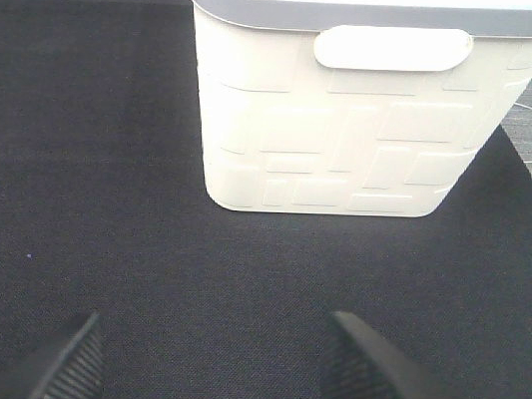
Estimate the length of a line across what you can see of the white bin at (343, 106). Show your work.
Actual size ≈ 21.0 cm
Edge pixels: (200, 107), (511, 107)
Size in pixels = 511 - 200 = 311 px
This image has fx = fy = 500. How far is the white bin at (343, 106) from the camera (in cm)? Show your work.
Distance = focal length · actual size / size in pixels = 500 · 21.0 / 311 = 33.8 cm
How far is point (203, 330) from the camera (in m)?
0.37
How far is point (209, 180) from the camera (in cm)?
43.7
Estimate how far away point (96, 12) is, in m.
0.65
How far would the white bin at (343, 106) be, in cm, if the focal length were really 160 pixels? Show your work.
Distance = focal length · actual size / size in pixels = 160 · 21.0 / 311 = 10.8 cm
